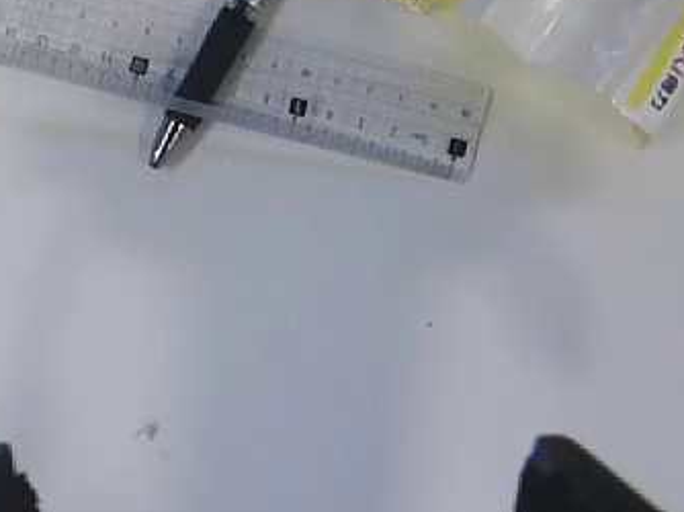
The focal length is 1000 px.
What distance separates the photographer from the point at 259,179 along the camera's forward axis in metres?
0.31

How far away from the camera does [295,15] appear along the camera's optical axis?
31.5cm

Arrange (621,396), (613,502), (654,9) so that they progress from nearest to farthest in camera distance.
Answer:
(613,502) → (654,9) → (621,396)

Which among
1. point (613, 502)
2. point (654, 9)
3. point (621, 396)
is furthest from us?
point (621, 396)

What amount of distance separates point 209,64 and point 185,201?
0.04 meters

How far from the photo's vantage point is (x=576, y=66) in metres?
0.28

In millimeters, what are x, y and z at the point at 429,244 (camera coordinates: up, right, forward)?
(3, 26, 309)

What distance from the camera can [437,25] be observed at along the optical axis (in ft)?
1.02

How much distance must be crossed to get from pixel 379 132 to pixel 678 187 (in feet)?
0.29

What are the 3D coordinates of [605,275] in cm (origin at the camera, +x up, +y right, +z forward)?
(-0.6, 7.8, 30.5)

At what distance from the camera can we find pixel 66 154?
0.32 metres

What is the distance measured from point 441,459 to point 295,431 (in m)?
0.04

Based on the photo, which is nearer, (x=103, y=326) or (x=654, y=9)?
(x=654, y=9)

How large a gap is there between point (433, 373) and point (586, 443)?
0.05 metres

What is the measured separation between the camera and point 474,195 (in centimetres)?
30.9

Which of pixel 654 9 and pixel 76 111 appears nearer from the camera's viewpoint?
pixel 654 9

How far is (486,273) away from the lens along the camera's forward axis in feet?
1.01

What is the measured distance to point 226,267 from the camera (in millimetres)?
312

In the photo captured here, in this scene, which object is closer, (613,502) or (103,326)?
(613,502)

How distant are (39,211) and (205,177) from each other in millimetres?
55

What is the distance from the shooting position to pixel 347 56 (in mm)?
309

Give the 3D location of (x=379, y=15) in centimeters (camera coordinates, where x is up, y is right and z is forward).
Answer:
(7.4, 1.2, 31.3)

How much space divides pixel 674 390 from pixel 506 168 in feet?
0.27
